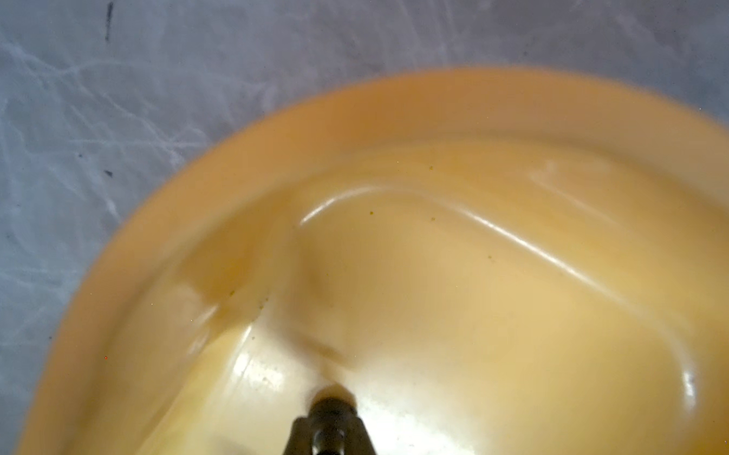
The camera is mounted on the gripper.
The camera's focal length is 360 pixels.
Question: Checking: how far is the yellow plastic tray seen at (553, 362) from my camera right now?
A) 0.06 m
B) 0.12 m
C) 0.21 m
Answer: B)

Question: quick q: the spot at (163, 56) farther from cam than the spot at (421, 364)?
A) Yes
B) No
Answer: B)

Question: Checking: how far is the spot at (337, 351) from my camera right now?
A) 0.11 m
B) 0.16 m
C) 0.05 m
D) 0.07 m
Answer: A)

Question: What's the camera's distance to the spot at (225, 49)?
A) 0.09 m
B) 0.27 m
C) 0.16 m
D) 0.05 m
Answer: A)

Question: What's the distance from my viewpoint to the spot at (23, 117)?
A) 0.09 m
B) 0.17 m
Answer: A)

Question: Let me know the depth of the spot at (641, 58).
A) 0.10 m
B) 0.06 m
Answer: A)

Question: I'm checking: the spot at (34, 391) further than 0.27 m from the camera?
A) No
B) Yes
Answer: A)

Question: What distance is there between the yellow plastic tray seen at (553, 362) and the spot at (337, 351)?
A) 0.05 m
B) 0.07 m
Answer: B)

